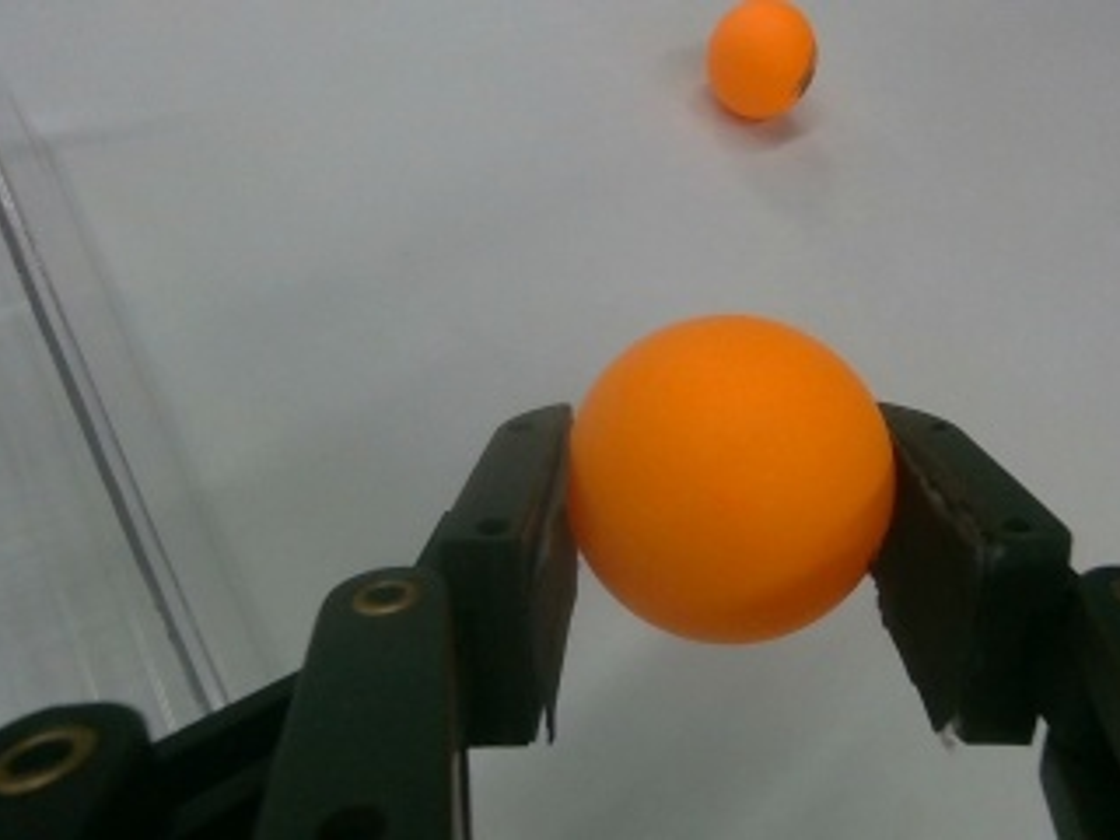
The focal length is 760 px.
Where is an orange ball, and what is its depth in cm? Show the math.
Pixel: (764, 43)
Edges: (708, 59), (817, 59)
Size in the image = 817 - 708 = 109 px
True size ≈ 3.8 cm
Distance = focal length * true size / size in the image = 760 * 3.8 / 109 = 26.5 cm
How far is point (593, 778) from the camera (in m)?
0.167
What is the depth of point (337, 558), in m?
0.179
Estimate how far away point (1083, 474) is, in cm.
23.9
